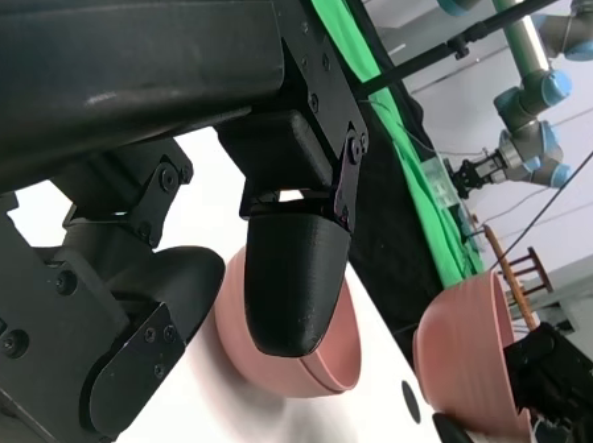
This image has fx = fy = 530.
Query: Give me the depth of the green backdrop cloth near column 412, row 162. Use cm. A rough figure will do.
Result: ~110 centimetres
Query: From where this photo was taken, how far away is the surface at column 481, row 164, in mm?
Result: ~1441 millimetres
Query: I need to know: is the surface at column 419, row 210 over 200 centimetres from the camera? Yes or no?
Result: No
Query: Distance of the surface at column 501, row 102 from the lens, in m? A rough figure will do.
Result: ~1.38 metres
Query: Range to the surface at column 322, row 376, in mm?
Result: ~304 millimetres
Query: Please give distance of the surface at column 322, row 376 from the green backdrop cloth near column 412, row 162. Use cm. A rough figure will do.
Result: ~85 centimetres
